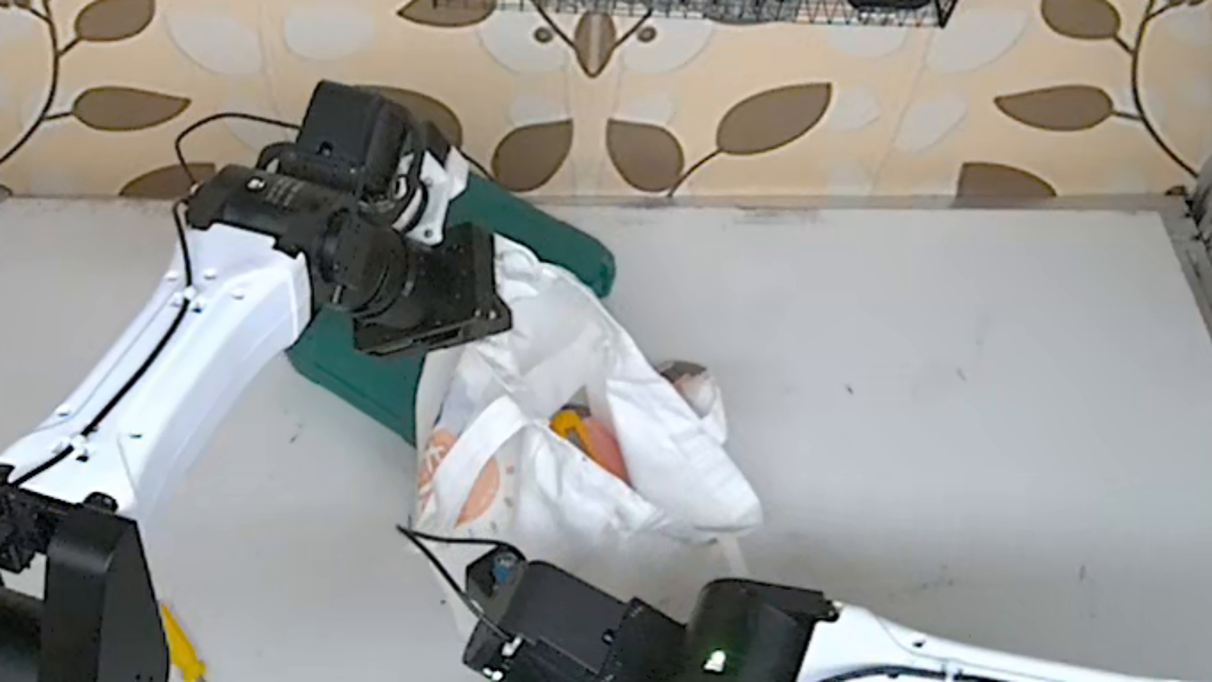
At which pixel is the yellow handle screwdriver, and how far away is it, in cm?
(178, 638), 94.0 cm
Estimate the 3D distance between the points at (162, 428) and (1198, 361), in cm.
93.0
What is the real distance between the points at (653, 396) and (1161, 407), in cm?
48.4
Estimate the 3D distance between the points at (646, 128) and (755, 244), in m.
0.148
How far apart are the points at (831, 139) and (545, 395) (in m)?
0.398
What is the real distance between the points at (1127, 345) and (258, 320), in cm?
84.4
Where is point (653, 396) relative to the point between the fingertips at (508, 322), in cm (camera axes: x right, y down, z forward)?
10.0, 5.1, 0.5
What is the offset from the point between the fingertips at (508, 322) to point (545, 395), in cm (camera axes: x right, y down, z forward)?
2.9, 5.5, 12.0
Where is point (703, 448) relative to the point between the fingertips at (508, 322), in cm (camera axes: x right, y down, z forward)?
13.8, 8.9, 2.4
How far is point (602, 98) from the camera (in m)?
1.177
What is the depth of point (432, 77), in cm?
115.1
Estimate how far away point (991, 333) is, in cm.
114.0
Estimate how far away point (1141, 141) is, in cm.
121.1
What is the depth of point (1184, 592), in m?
0.983
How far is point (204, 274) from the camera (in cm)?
61.6
